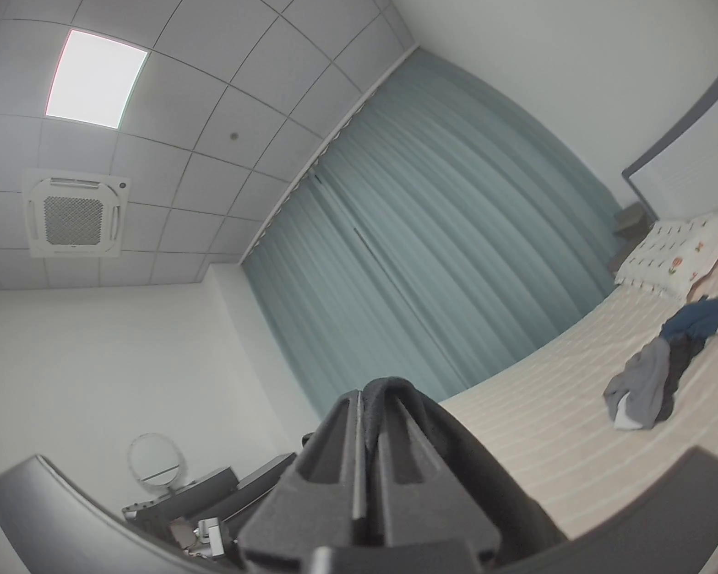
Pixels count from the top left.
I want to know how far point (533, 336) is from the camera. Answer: 1.415 m.
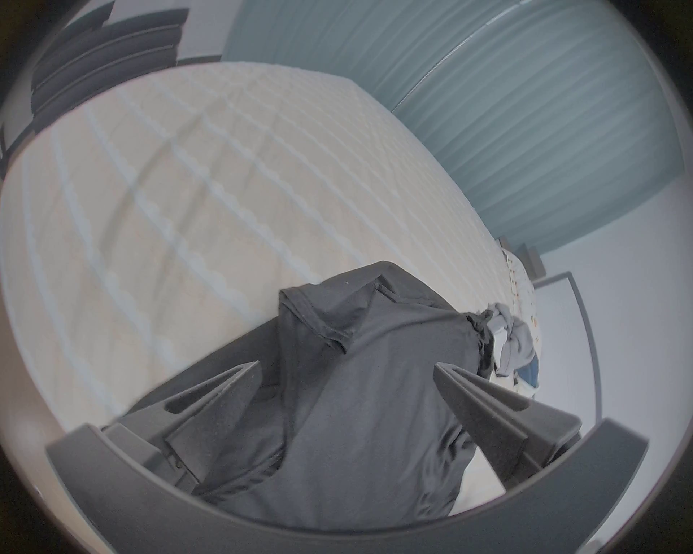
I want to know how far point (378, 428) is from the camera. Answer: 0.188 m.
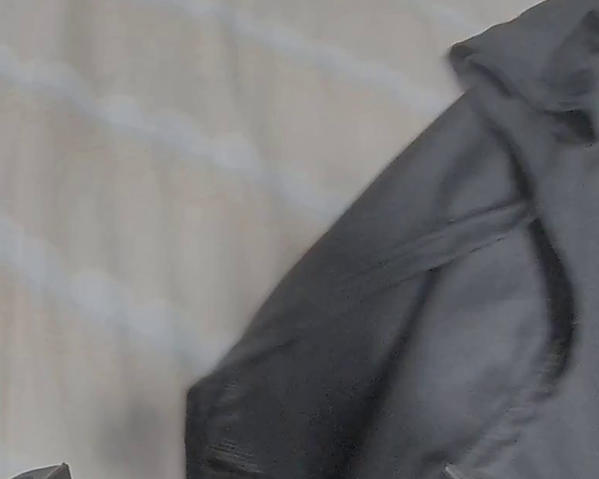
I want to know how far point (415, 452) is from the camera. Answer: 0.134 m.
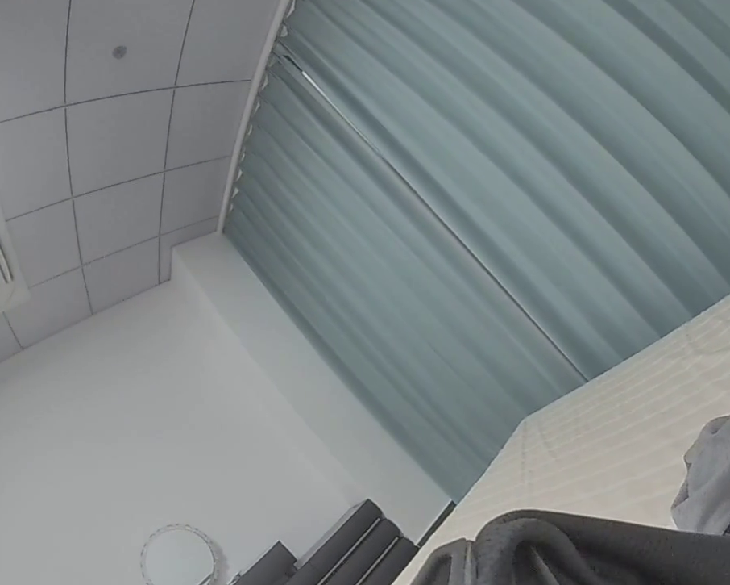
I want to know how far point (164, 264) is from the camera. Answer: 3.395 m.
